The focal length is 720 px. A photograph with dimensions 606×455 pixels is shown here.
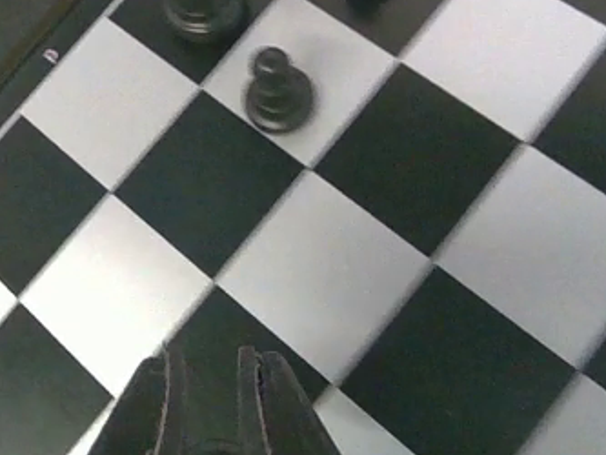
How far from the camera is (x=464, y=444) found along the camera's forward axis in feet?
0.468

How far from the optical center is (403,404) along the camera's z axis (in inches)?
5.69

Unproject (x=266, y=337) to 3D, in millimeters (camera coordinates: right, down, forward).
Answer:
(-8, 22, 148)

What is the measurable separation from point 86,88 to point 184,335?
6.3 centimetres

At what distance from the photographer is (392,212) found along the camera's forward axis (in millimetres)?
152

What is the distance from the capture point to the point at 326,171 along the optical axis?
6.07 inches

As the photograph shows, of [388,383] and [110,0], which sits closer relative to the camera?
[388,383]

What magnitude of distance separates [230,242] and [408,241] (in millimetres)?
37

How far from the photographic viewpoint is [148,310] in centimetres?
15.1

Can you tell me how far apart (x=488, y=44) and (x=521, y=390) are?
7.1 centimetres

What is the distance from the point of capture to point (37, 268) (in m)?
0.154

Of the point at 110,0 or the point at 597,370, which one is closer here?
the point at 597,370

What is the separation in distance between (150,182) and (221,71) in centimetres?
3.0

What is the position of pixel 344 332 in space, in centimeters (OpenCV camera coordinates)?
(0.8, 2.0, 14.8)

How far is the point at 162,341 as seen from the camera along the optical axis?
149mm

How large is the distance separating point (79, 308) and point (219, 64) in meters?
0.063

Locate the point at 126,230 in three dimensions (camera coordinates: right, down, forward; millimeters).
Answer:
(-39, 1, 154)

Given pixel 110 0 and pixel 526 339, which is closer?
pixel 526 339

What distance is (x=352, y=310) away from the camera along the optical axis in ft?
0.487

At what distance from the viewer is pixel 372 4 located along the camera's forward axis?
16.2cm

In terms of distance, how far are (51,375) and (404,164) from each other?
8.7 centimetres
